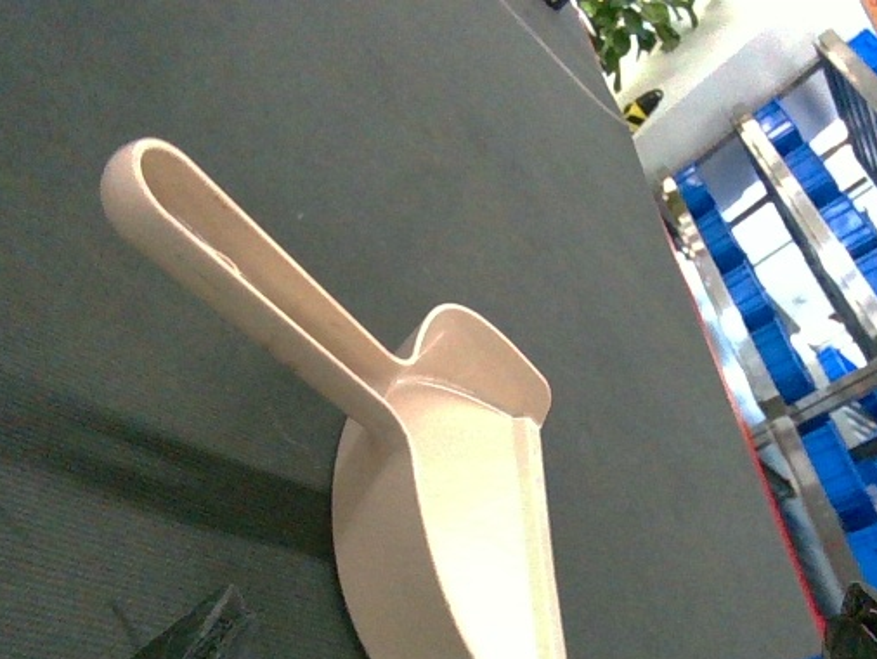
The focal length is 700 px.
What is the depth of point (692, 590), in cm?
54.8
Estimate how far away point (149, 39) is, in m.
0.40
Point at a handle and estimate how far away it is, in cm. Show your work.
Position in the image: (163, 207)
Edges: (113, 156), (394, 424)
Span in pixels = sqrt((394 - 113)^2 + (424 - 156)^2) = 388 px
Real span: about 11.6 cm
Depth = focal length * real span / span in pixels = 700 * 11.6 / 388 = 20.9 cm
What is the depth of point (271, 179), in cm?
41.2
